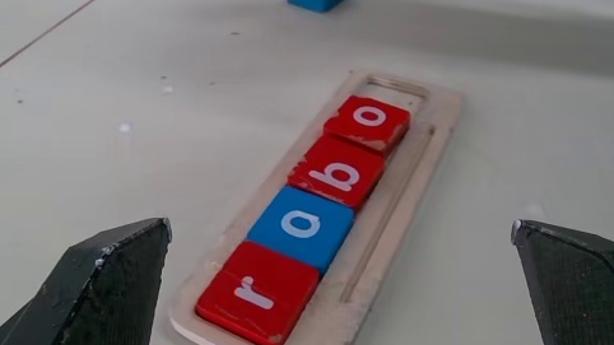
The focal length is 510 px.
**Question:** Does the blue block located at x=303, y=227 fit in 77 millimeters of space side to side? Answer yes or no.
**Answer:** Yes

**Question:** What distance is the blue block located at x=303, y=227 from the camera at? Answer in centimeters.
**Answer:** About 18.5 centimeters

